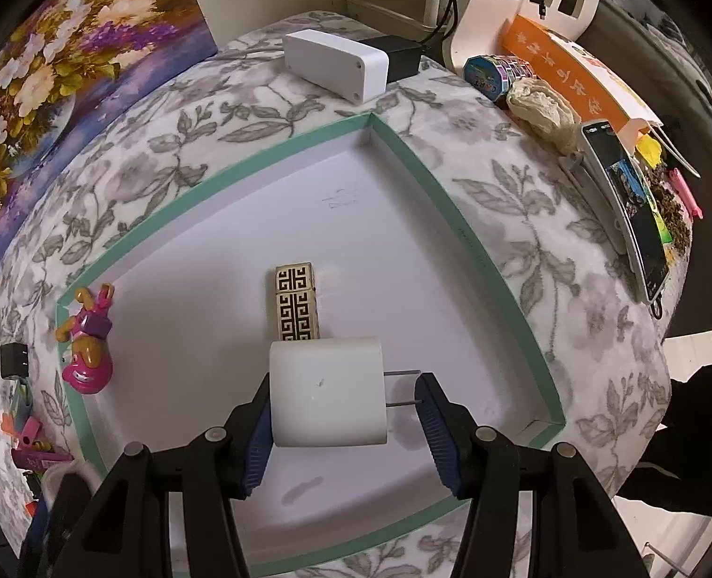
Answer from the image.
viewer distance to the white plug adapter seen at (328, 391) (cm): 10
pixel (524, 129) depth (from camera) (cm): 21
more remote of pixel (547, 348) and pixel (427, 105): pixel (427, 105)
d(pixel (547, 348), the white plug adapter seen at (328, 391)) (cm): 15
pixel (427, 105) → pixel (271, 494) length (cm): 32
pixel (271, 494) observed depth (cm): 13
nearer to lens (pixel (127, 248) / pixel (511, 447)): pixel (511, 447)
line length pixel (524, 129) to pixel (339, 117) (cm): 18
